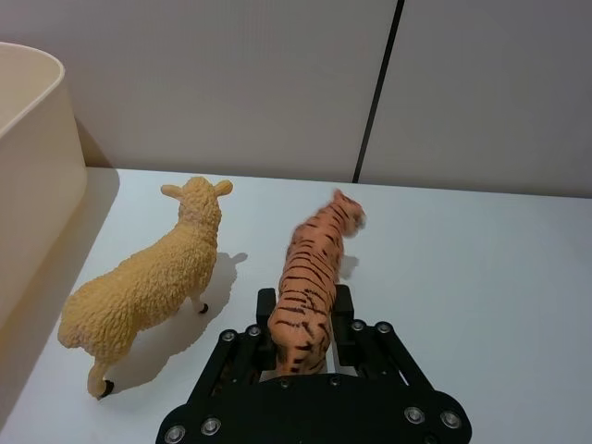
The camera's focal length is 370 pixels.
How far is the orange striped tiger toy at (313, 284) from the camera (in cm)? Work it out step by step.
Actual span ≈ 2.5 cm
Edges: (281, 275), (335, 290)
Apparent span = √((335 - 281)² + (290 - 275)²) = 56 px
Depth = focal length × actual span / apparent span = 370 × 2.5 / 56 = 16.5 cm
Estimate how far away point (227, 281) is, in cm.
20.5
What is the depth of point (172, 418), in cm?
10.4
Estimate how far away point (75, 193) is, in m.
0.215
